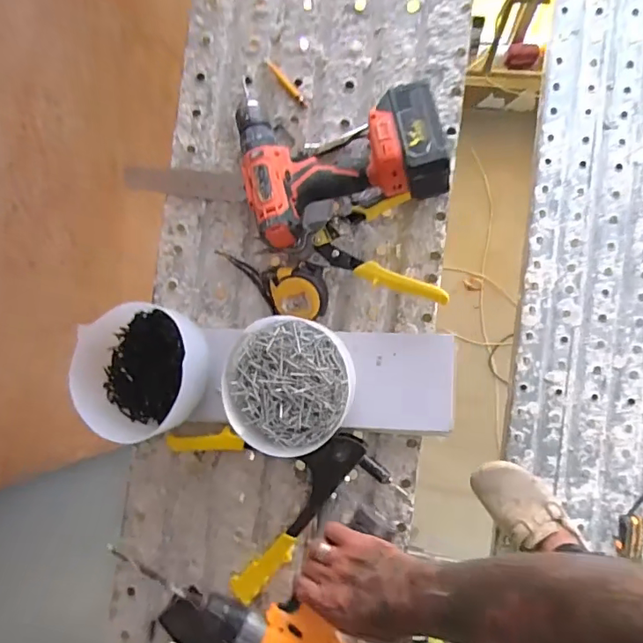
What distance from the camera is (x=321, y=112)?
0.66 meters

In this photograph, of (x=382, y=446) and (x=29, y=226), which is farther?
(x=29, y=226)

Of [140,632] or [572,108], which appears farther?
[572,108]

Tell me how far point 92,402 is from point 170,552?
0.23 metres

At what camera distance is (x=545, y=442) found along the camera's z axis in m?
1.00

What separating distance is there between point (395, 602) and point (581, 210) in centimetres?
85.8

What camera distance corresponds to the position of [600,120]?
40.00 inches

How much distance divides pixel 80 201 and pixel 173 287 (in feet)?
0.82

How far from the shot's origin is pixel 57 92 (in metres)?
0.70

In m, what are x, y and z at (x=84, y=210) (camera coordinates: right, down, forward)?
(-0.375, -0.175, 0.791)

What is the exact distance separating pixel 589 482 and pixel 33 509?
102.2cm

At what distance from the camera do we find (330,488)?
2.022ft

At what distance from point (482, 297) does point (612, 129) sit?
1.24 metres

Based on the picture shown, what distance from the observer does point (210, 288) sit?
0.67 meters

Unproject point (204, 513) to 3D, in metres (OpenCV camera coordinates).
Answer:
(-0.155, 0.255, 0.668)

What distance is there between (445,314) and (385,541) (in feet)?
6.01

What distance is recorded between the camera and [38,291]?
0.75m

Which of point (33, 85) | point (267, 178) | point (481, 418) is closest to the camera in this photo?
point (267, 178)

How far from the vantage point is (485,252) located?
7.446ft

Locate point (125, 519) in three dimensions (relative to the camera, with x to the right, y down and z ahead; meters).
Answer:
(-0.261, 0.263, 0.667)

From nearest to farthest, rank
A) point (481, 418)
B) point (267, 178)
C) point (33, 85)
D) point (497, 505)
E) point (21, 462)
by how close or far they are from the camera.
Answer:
point (267, 178) < point (33, 85) < point (21, 462) < point (497, 505) < point (481, 418)

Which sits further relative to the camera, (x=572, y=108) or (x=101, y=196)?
(x=572, y=108)

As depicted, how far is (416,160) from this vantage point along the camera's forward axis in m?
0.54
